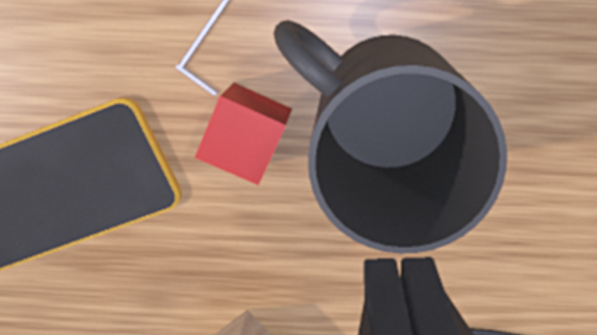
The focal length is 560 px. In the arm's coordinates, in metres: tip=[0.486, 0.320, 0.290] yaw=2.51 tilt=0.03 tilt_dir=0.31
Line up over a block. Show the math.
Block: at (243, 133)
Going straight down, the gripper lands at: (366, 80)
Offset right in the picture: about -0.066 m
Offset up in the picture: about -0.020 m
Picture right, in the arm's axes = (cos(yaw), sin(yaw)) = (cos(2.51), sin(2.51)) = (-0.807, 0.590)
Picture up, in the arm's axes = (-sin(yaw), cos(yaw)) = (-0.590, -0.807)
Move = offset right * picture right + offset up * picture up = -0.066 * (-0.807, 0.590) + (-0.020) * (-0.590, -0.807) = (0.065, -0.023) m
Target = tip + move = (0.486, 0.320) + (0.065, -0.023) = (0.551, 0.297) m
Distance to move = sqrt(0.065^2 + (-0.023)^2) = 0.069 m
Lined up to begin with (within 0.02 m)? 0.069 >= 0.02, so no
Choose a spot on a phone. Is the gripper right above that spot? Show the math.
Phone: at (50, 188)
Going straight down, the gripper lands at: (366, 80)
Offset right in the picture: about -0.193 m
Offset up in the picture: about -0.060 m
Picture right, in the arm's axes = (cos(yaw), sin(yaw)) = (cos(2.51), sin(2.51)) = (-0.807, 0.590)
Picture up, in the arm's axes = (-sin(yaw), cos(yaw)) = (-0.590, -0.807)
Move = offset right * picture right + offset up * picture up = -0.193 * (-0.807, 0.590) + (-0.060) * (-0.590, -0.807) = (0.191, -0.065) m
Target = tip + move = (0.486, 0.320) + (0.191, -0.065) = (0.677, 0.255) m
Distance to move = sqrt(0.191^2 + (-0.065)^2) = 0.202 m
Lined up (within 0.02 m)? 0.202 >= 0.02, so no
